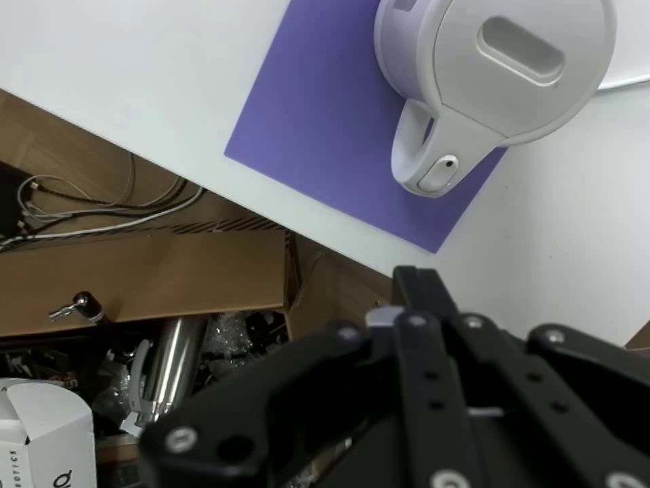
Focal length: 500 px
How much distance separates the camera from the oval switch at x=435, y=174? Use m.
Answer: Roughly 0.345 meters.
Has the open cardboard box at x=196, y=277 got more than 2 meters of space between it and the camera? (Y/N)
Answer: N
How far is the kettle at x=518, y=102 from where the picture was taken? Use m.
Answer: The depth is 0.315 meters.
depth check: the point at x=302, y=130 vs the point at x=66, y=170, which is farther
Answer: The point at x=66, y=170 is farther.
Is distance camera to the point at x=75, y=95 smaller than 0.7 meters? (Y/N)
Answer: Y
